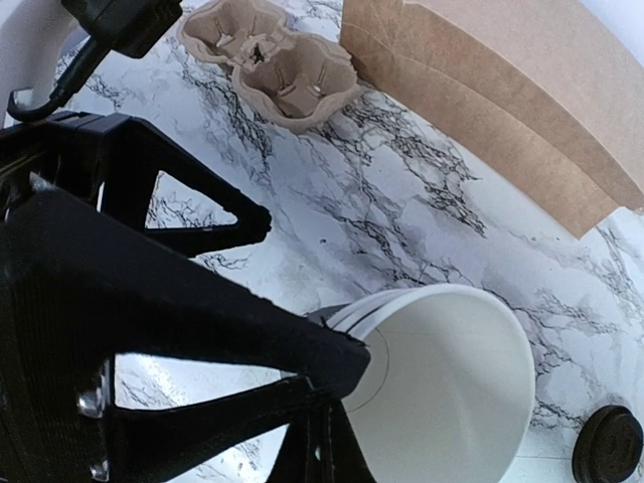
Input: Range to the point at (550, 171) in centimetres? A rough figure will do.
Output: 26 centimeters
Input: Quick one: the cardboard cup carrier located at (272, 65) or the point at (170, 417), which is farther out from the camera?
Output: The cardboard cup carrier located at (272, 65)
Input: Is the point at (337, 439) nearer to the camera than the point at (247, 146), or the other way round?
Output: The point at (337, 439)
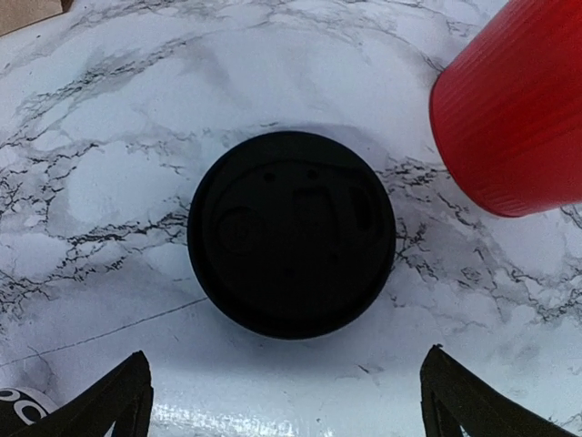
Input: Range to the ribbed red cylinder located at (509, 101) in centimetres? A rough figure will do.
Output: 10 centimeters
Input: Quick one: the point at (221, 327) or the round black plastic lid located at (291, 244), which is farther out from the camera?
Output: The point at (221, 327)
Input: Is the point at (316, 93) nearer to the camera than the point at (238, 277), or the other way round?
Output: The point at (238, 277)
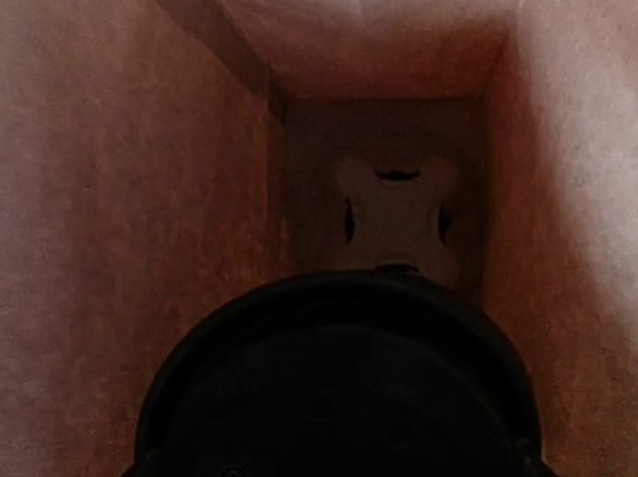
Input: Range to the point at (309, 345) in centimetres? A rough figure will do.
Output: 9 centimeters
